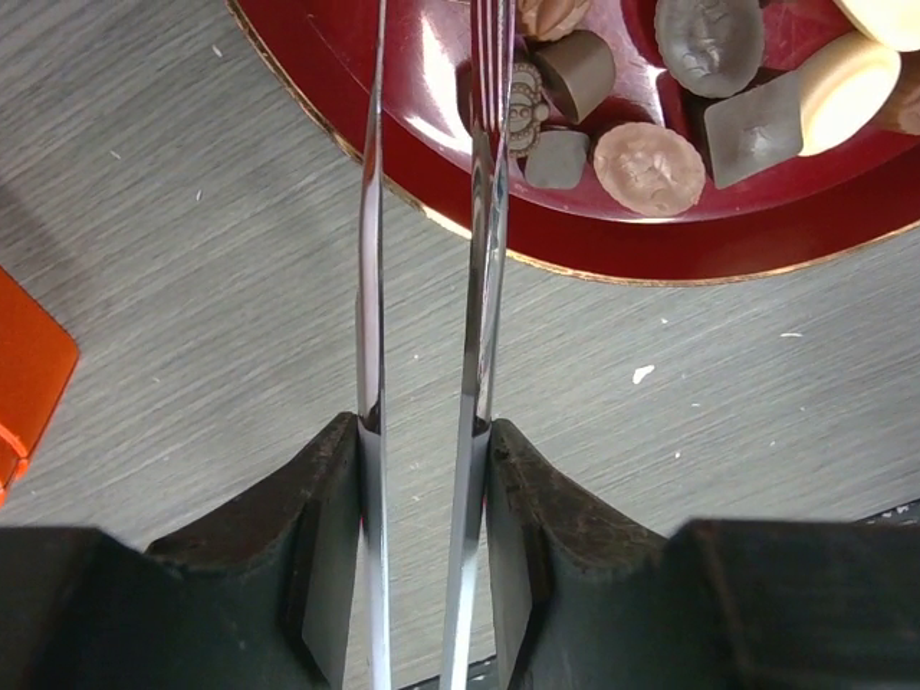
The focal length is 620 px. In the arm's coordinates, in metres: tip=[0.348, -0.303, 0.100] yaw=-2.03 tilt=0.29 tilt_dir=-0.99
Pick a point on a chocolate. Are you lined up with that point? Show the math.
Chocolate: pixel (647, 161)
Where the gripper would land: (386, 266)
Gap right in the picture ≈ 0.076 m
Gap up in the picture ≈ 0.041 m
Picture right, in the arm's axes = (cos(yaw), sin(yaw)) = (cos(-2.03), sin(-2.03)) = (-0.443, -0.896)
Picture up, in the arm's axes = (-sin(yaw), cos(yaw)) = (0.896, -0.443)
Move = gap right · picture right + gap up · picture up = 0.076 · (-0.443, -0.896) + 0.041 · (0.896, -0.443) = (0.003, -0.086) m
New position = tip + move = (0.348, -0.303) + (0.003, -0.086) = (0.351, -0.389) m
Distance to move = √(0.003² + (-0.086)²) = 0.086 m
Lined up (within 0.02 m)? 0.086 ≥ 0.02, so no
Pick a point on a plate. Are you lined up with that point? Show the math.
Plate: pixel (838, 200)
Where the gripper would land: (386, 266)
Gap right in the picture ≈ 0.154 m
Gap up in the picture ≈ 0.020 m
Picture right, in the arm's axes = (cos(yaw), sin(yaw)) = (cos(-2.03), sin(-2.03)) = (-0.443, -0.896)
Picture up, in the arm's axes = (-sin(yaw), cos(yaw)) = (0.896, -0.443)
Move = gap right · picture right + gap up · picture up = 0.154 · (-0.443, -0.896) + 0.020 · (0.896, -0.443) = (-0.050, -0.147) m
New position = tip + move = (0.348, -0.303) + (-0.050, -0.147) = (0.298, -0.450) m
Distance to move = √((-0.050)² + (-0.147)²) = 0.155 m
Lined up (within 0.02 m)? 0.155 ≥ 0.02, so no
